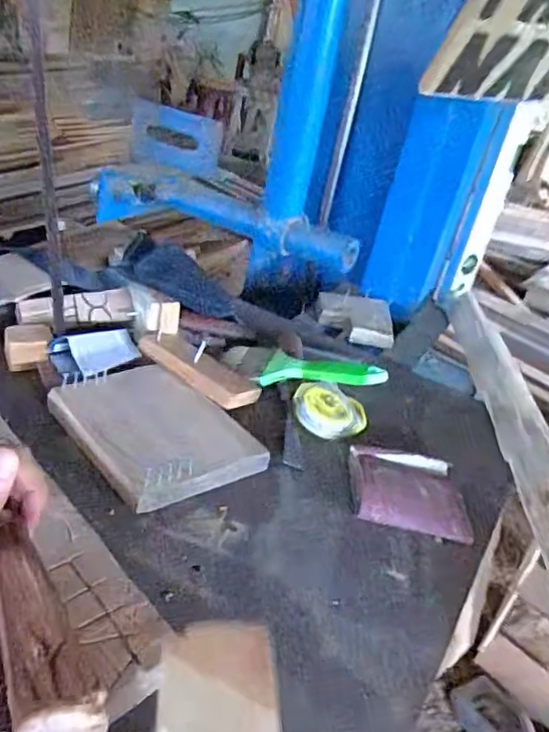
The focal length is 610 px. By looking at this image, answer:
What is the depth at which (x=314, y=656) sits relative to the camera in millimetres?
440

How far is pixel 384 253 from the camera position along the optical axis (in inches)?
39.06

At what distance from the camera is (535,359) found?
2.536m

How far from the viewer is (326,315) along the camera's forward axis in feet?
2.988

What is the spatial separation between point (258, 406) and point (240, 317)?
0.570ft

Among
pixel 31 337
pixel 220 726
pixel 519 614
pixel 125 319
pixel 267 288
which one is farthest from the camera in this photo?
pixel 519 614

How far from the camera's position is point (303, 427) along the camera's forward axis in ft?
2.133

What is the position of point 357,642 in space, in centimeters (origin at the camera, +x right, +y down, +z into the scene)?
(5.7, 19.9, 45.6)

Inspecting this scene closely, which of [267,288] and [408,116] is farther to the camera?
[267,288]

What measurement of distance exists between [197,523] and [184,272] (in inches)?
13.40

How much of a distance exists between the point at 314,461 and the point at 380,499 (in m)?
0.073

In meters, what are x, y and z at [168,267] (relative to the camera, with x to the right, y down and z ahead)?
(-0.130, -0.118, 0.720)

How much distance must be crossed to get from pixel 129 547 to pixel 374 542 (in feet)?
0.688

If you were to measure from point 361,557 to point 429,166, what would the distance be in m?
0.620

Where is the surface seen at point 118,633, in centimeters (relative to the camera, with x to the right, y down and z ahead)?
(-9.9, 16.8, 37.8)

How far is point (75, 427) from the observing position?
1.824 ft

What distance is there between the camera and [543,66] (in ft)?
1.995

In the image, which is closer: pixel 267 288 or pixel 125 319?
pixel 125 319

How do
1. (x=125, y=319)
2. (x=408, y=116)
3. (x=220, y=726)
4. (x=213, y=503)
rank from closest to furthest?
(x=220, y=726) < (x=213, y=503) < (x=125, y=319) < (x=408, y=116)

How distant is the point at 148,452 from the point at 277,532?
13.3 centimetres

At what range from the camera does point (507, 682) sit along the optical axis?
1.351 m

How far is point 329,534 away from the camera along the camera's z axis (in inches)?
21.46
